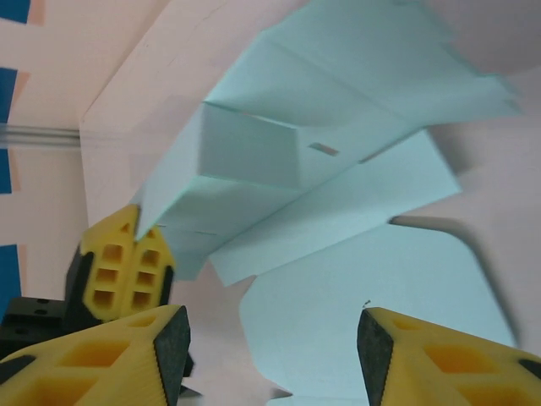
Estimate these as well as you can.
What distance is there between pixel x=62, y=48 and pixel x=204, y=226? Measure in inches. around 15.2 in
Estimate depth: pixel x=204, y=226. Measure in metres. around 0.272 m
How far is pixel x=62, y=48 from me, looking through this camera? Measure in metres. around 0.464 m
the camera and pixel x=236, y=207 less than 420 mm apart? yep
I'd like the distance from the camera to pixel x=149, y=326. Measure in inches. around 3.0 in
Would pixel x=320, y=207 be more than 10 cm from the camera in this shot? yep
